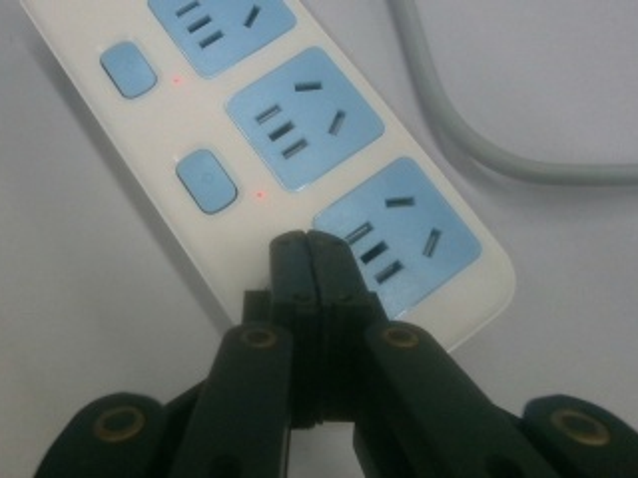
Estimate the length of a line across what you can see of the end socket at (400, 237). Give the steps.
Physical size ≈ 3.3 cm
Endpoints: (360, 188), (439, 285)
Size in pixels = √((439 - 360)² + (285 - 188)²) = 125 px
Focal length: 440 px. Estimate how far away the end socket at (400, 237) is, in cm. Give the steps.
Distance = focal length × physical size / size in pixels = 440 × 3.3 / 125 = 11.6 cm
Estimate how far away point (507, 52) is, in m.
0.160
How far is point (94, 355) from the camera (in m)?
0.139
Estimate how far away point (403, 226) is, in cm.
11.7
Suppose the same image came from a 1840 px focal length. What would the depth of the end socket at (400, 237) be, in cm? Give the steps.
Distance = focal length × physical size / size in pixels = 1840 × 3.3 / 125 = 48.6 cm
